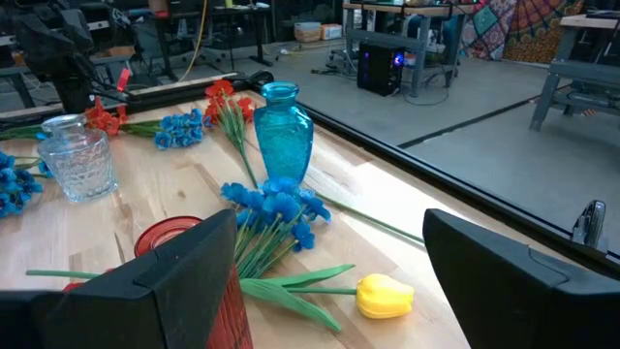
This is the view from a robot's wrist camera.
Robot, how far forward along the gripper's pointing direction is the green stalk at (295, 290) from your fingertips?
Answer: 114 millimetres
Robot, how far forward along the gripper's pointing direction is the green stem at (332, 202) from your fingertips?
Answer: 254 millimetres
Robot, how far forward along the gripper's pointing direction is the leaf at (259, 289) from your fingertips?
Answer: 110 millimetres
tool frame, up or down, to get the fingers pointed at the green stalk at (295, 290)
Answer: down
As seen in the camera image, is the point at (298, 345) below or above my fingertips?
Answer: below
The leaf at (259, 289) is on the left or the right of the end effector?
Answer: left
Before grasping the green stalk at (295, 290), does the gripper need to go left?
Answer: yes
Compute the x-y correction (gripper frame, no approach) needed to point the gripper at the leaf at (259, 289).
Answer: left 51 millimetres, then down 124 millimetres
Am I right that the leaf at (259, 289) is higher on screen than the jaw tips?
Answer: no
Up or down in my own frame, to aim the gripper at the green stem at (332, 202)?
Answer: down
